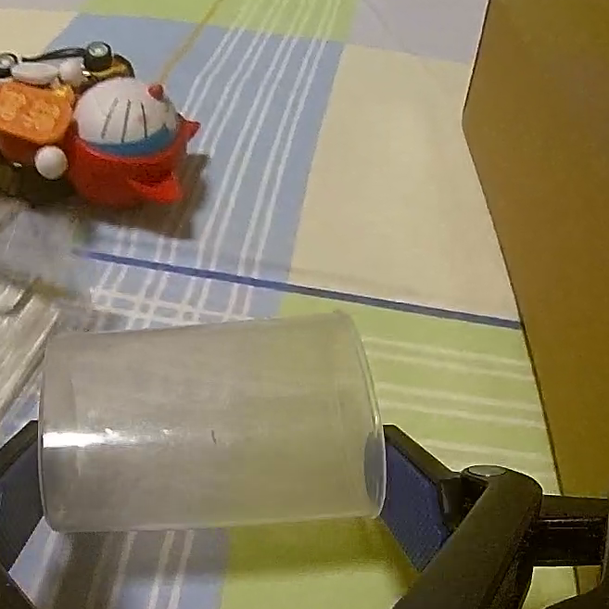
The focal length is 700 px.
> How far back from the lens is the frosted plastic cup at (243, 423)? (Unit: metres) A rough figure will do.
0.13 m
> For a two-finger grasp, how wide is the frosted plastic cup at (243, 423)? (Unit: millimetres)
40 mm
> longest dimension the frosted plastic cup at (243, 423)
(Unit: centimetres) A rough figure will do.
6 cm
